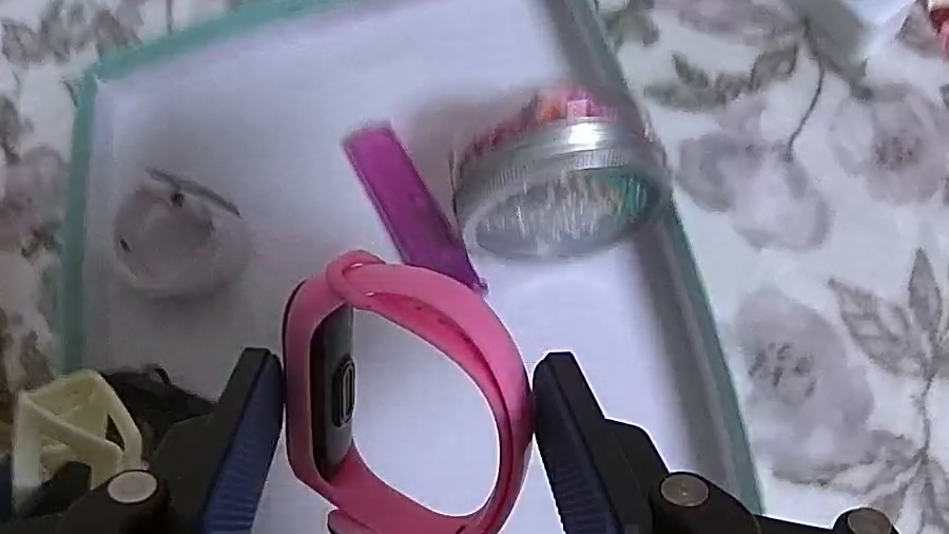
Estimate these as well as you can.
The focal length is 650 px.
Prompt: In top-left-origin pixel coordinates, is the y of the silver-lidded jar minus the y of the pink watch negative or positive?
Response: Negative.

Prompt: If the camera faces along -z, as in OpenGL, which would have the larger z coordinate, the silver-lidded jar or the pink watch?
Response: The pink watch.

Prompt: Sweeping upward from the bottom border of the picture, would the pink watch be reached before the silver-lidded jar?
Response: Yes.

